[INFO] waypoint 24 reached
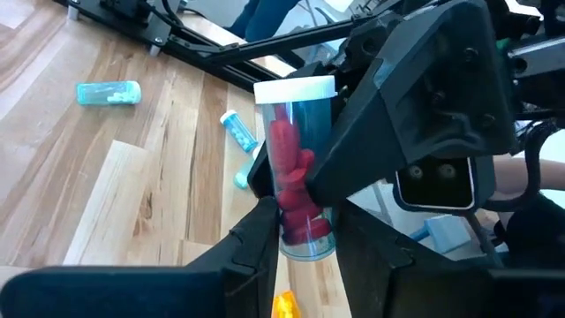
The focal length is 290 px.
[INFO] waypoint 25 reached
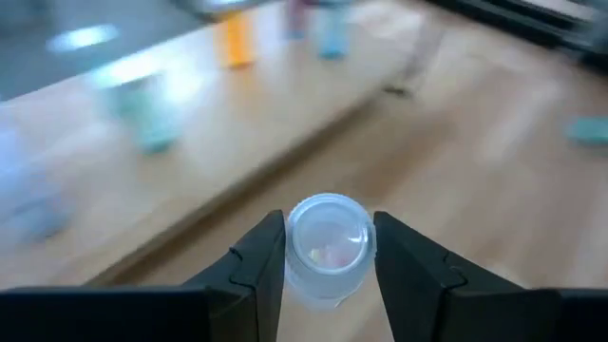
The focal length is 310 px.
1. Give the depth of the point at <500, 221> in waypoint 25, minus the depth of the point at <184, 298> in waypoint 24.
21.2 centimeters
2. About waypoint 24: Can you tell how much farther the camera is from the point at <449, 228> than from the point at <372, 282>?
about 66.2 centimeters
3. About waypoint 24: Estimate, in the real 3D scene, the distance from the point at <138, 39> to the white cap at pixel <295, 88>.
about 42.3 centimeters
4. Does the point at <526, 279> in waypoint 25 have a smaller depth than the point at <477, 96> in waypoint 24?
no
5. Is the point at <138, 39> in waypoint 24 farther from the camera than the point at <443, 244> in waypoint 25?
yes
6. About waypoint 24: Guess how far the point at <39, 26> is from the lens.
about 34.4 centimeters
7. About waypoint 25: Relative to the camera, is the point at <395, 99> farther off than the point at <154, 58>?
yes
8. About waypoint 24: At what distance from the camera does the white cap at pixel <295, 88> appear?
about 9.3 centimeters
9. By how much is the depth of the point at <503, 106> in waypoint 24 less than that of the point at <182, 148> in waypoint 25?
11.4 centimeters
